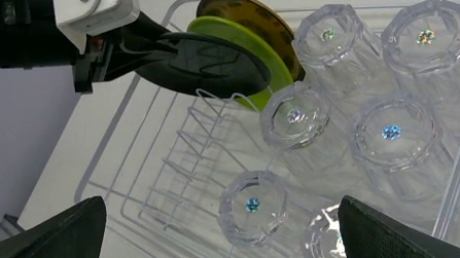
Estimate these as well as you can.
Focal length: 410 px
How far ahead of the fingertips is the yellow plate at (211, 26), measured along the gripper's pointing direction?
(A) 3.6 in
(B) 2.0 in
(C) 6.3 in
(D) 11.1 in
(D)
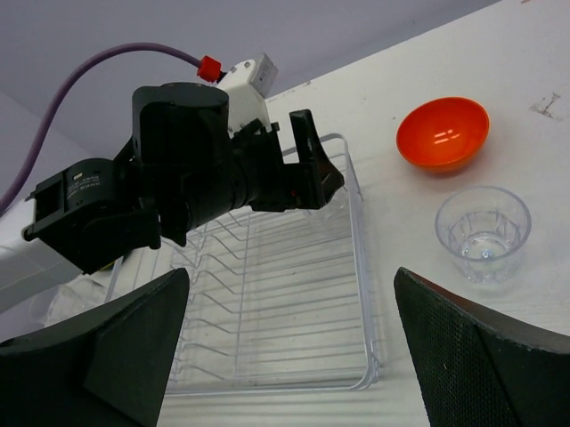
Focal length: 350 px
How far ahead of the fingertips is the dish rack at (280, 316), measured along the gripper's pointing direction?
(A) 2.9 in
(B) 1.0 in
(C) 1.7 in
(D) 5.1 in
(D)
